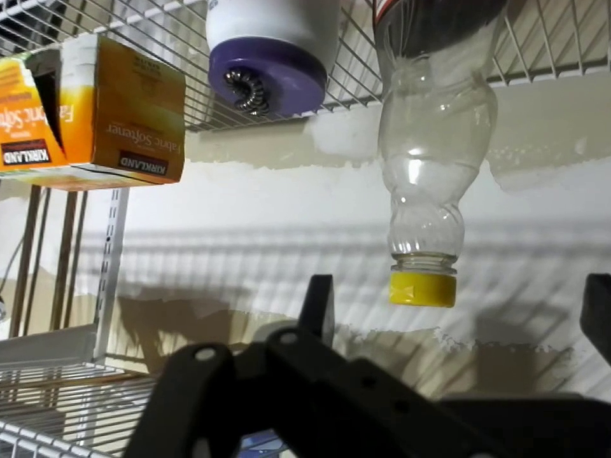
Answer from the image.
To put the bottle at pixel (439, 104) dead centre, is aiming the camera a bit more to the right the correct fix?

Yes.

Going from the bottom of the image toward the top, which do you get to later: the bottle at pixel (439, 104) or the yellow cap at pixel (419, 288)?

The bottle.

